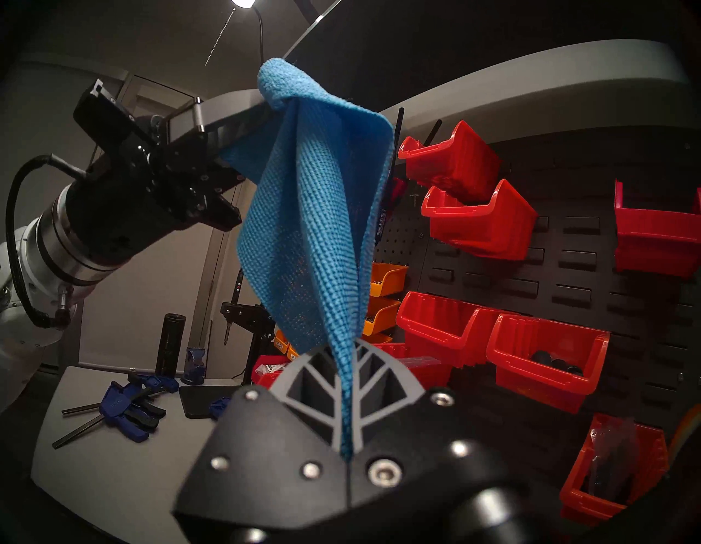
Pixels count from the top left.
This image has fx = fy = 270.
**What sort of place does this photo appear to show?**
It appears to be a robotics workshop or lab with a table and a wall of storage bins.

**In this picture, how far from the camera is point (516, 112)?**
The camera is 54.2 centimeters from point (516, 112).

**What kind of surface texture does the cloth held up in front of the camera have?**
A woven, waffle-like texture

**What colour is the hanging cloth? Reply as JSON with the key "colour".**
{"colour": "blue"}

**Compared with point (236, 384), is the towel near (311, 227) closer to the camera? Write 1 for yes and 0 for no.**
1

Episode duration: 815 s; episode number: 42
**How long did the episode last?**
The episode lasted 815 s.

